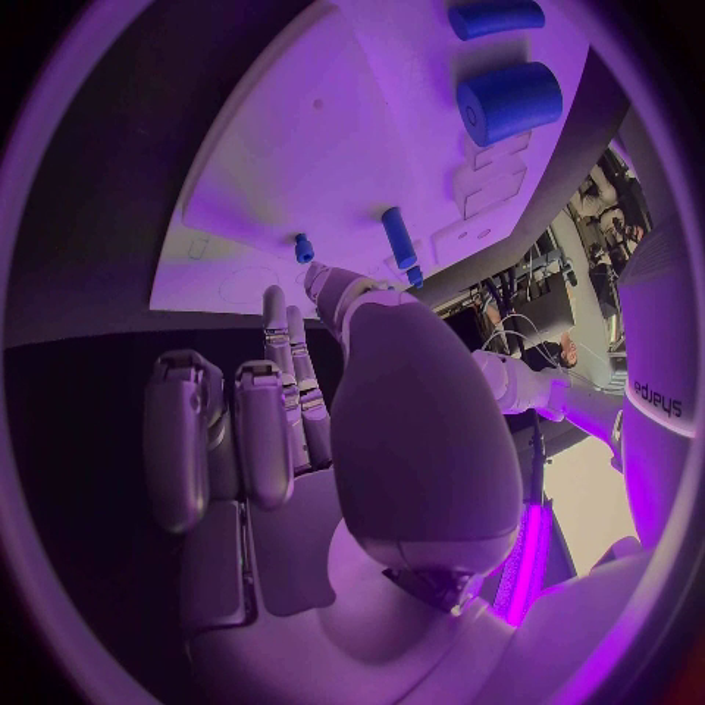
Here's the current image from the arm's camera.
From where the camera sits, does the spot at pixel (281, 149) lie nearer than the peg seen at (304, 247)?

Yes.

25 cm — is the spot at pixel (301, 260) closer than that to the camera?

Yes.

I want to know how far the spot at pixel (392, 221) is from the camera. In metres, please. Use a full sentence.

The depth of the spot at pixel (392, 221) is 0.140 m.

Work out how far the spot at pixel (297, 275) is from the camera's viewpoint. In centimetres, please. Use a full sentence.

Measured from the camera, the spot at pixel (297, 275) is 20.4 cm away.

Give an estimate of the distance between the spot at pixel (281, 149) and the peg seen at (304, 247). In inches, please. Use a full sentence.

The actual distance between the spot at pixel (281, 149) and the peg seen at (304, 247) is close to 2.2 in.

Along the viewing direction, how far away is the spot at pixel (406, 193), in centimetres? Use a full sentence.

The camera sees the spot at pixel (406, 193) at a depth of 14.0 cm.

